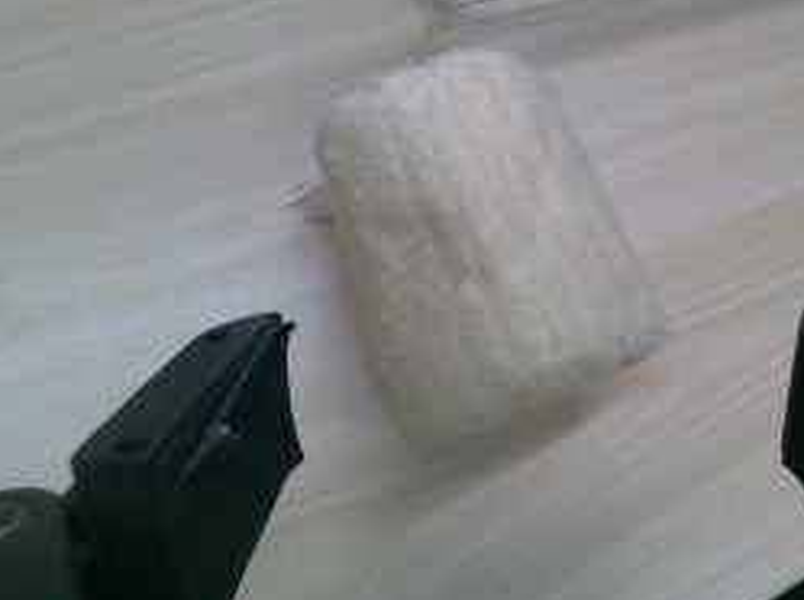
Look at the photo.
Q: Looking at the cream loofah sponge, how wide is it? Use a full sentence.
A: A gripper closing on the cream loofah sponge needs an opening of about 5.9 cm.
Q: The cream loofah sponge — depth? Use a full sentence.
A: Along the camera's viewing axis, the cream loofah sponge is 13.8 cm out.
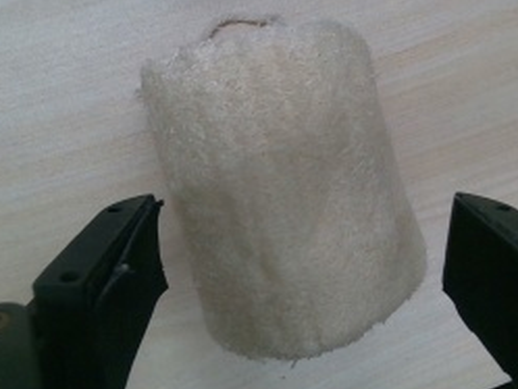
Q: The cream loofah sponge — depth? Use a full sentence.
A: Along the camera's viewing axis, the cream loofah sponge is 9.9 cm out.
